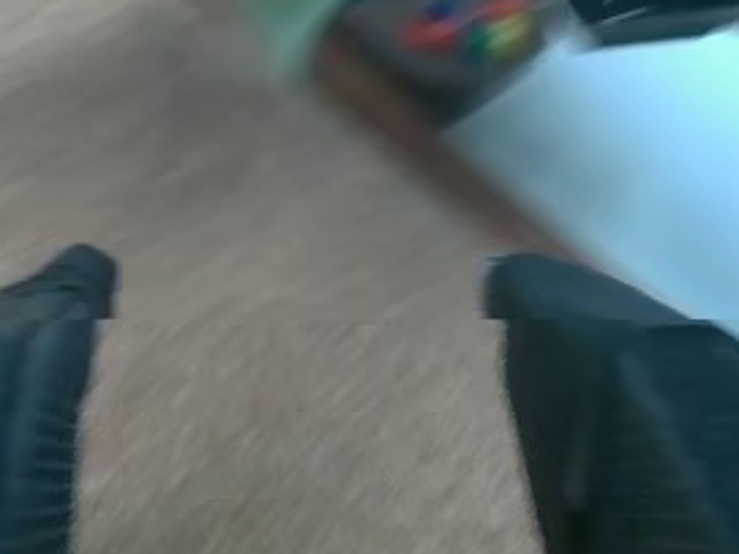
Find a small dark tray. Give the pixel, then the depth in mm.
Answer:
(445, 39), 295 mm

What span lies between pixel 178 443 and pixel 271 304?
0.129 feet

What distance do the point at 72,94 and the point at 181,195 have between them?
0.102ft

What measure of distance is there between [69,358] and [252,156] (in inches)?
5.71

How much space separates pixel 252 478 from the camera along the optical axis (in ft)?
0.556

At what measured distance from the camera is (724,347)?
3.13 inches

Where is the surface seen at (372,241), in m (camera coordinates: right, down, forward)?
(0.000, -0.007, 0.226)

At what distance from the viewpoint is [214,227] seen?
20.3cm

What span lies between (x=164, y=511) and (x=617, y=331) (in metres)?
0.094

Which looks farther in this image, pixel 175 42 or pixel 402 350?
pixel 175 42

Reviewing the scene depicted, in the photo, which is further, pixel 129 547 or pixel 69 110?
pixel 69 110

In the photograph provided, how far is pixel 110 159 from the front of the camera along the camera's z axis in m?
0.201

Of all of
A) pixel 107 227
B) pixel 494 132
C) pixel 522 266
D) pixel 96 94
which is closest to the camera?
pixel 522 266

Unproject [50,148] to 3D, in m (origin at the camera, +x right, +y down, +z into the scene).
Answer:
(-0.060, -0.024, 0.195)

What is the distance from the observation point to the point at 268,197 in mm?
218

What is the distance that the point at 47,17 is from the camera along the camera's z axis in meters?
0.220

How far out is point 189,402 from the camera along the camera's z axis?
17.3 centimetres

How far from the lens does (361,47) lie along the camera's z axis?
278 millimetres
